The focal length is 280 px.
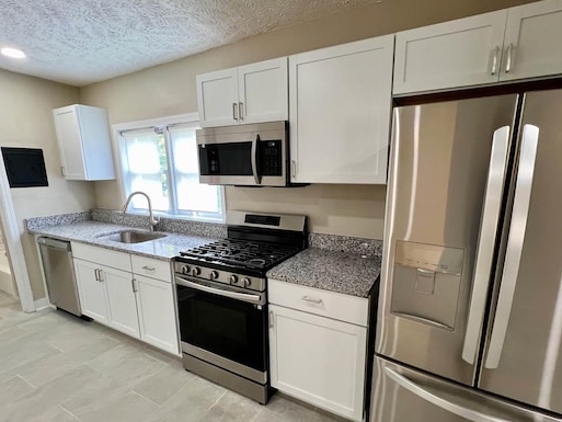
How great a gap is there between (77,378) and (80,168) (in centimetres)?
217

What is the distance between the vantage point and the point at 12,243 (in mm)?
3054

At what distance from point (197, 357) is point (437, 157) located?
2.06 metres

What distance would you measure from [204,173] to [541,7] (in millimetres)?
2027

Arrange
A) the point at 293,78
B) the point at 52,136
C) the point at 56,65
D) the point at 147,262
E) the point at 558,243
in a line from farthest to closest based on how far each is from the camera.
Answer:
1. the point at 52,136
2. the point at 56,65
3. the point at 147,262
4. the point at 293,78
5. the point at 558,243

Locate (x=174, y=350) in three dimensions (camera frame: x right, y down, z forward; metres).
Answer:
(-0.84, 1.11, 2.19)

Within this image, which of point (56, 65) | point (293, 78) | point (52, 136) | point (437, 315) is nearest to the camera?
point (437, 315)

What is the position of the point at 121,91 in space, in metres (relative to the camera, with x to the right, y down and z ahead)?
(-1.73, -1.28, 3.22)

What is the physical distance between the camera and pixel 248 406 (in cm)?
181

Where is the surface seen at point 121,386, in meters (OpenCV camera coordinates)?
(-1.17, 1.30, 2.03)

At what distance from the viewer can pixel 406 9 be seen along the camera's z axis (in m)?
1.73

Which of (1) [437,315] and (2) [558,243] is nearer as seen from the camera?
(2) [558,243]

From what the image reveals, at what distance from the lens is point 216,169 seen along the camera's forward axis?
2.14 meters

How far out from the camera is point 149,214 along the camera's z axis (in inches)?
124

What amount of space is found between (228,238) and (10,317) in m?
2.66

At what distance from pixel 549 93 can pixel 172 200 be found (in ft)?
9.71

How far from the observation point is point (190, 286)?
1.97 meters

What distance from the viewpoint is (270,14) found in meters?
1.97

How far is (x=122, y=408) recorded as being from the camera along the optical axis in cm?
184

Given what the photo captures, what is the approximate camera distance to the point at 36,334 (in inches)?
108

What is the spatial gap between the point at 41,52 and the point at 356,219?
118 inches

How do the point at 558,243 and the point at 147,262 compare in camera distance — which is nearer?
the point at 558,243

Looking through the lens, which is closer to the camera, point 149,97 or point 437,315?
point 437,315
